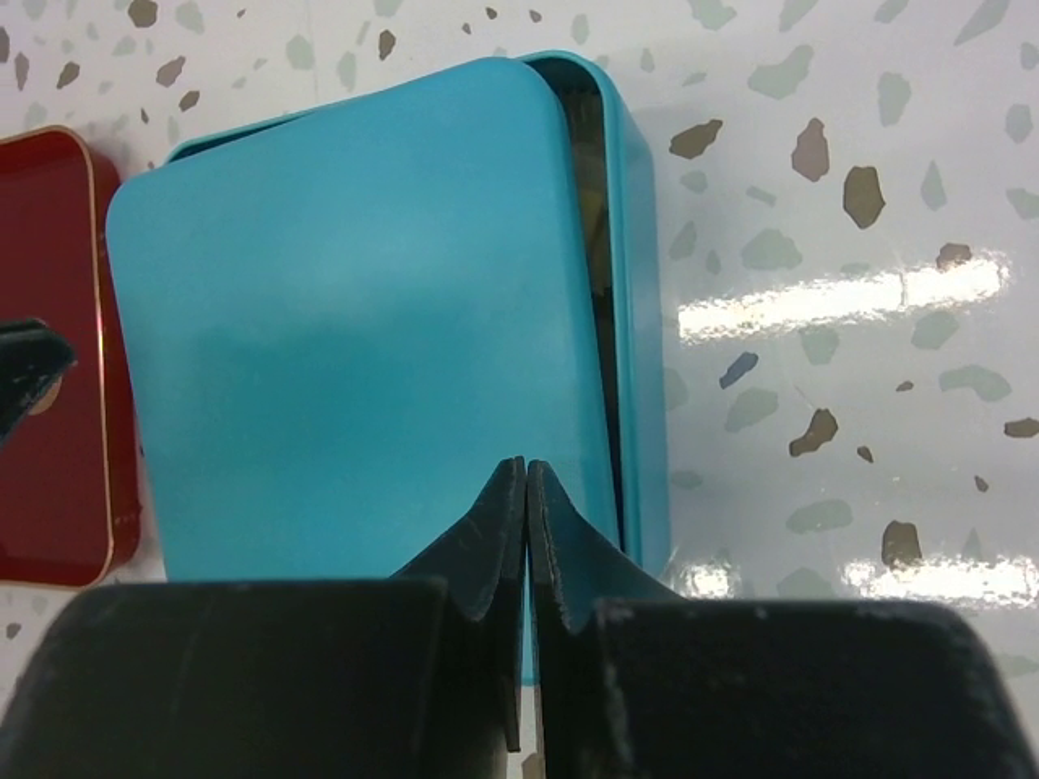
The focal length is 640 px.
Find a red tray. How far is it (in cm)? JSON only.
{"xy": [70, 503], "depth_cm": 35.3}
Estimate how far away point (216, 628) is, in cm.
3.2
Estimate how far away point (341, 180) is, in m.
0.198
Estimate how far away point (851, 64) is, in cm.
21.1
